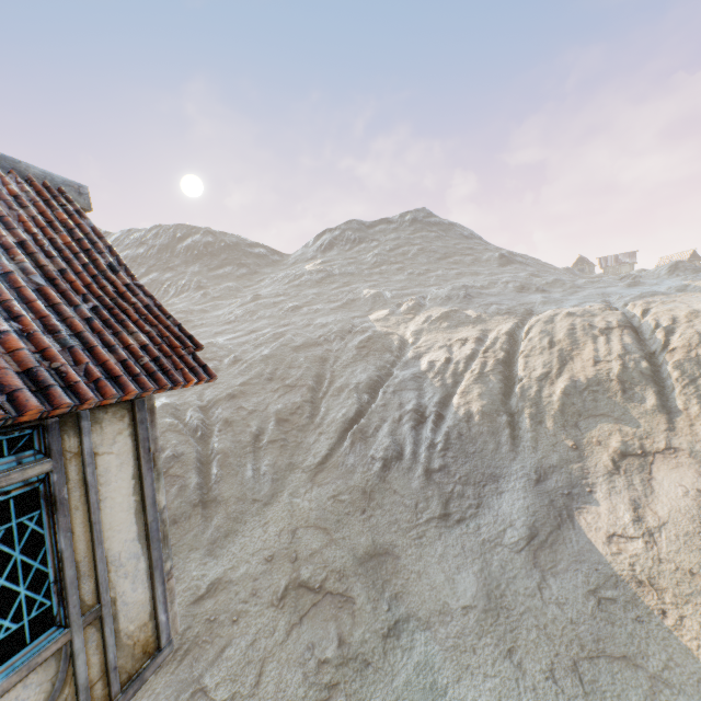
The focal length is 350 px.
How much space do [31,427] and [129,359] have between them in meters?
0.95

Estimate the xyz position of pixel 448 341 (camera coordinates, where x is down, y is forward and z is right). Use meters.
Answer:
(-1.00, 37.66, 10.53)

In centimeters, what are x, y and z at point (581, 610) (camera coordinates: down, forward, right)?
(1003, 1351, 889)

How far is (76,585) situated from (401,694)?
13949 millimetres

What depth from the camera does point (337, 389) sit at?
104 ft

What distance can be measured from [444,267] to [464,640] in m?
71.5

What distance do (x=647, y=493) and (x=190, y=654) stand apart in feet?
71.9

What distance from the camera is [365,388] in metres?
31.2

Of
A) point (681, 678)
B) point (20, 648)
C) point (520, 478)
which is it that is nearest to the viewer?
point (20, 648)

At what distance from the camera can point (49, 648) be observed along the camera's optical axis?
2807mm

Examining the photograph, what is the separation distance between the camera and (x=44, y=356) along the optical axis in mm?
2902

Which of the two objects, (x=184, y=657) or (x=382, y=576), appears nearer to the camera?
(x=184, y=657)

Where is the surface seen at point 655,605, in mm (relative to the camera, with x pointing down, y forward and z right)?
(9491, 13062, 11368)

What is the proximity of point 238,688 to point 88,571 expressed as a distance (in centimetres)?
1413

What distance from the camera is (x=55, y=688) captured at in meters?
2.84

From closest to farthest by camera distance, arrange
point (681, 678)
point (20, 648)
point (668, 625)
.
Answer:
point (20, 648), point (681, 678), point (668, 625)

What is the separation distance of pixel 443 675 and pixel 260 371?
2854cm

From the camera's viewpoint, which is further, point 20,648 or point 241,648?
point 241,648

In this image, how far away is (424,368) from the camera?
107 ft

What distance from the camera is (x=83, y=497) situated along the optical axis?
10.5 feet

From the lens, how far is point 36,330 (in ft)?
9.84

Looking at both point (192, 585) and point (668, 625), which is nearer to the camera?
point (668, 625)

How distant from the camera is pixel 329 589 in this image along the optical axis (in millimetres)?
15859
